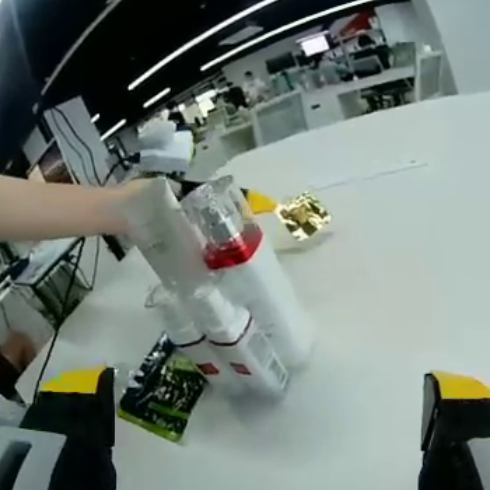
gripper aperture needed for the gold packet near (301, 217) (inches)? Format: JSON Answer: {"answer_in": 2}
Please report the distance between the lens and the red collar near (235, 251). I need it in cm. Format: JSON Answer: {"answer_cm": 19}
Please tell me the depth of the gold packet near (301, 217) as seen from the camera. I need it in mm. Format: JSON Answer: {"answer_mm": 401}
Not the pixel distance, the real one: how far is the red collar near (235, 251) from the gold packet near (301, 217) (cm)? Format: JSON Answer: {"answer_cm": 23}
